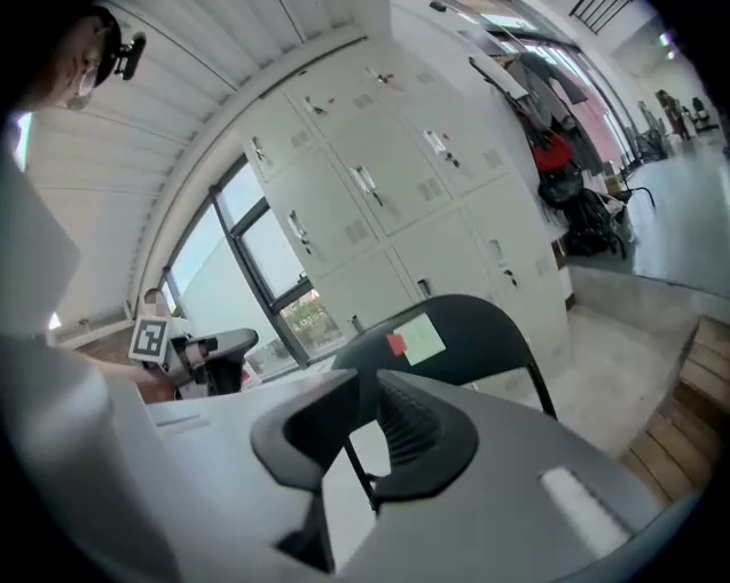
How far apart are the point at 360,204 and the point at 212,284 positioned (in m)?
2.066

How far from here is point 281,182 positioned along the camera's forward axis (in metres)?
0.559

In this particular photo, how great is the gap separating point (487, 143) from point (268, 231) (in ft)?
5.412

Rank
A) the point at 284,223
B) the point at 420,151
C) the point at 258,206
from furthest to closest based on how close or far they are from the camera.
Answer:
the point at 258,206 > the point at 284,223 > the point at 420,151

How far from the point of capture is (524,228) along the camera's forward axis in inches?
18.43

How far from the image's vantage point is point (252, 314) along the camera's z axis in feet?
5.204

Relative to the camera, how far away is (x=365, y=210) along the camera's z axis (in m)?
0.543

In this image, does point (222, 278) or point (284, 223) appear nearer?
point (284, 223)

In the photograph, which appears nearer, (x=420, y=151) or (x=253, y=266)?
(x=420, y=151)

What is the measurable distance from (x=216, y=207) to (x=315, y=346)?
5.859ft

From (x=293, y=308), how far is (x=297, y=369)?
0.619 metres

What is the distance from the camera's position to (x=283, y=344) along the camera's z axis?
1.551 metres

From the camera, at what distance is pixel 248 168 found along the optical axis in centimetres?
133.8

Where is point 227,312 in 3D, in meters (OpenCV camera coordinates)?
(-1.545, 0.240, 1.655)

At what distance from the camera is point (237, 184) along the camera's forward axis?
1.391 meters

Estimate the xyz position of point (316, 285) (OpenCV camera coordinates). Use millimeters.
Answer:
(-175, -21, 618)

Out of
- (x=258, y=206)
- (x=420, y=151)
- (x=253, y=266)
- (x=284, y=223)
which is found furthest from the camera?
(x=253, y=266)

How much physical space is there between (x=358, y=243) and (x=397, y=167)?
293 millimetres

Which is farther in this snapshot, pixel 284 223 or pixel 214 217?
pixel 214 217

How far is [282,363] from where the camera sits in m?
1.652

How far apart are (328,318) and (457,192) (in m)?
1.363

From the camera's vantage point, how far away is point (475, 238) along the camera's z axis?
1.669 ft

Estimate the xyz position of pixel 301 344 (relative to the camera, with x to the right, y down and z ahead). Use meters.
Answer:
(-0.625, 0.525, 1.632)
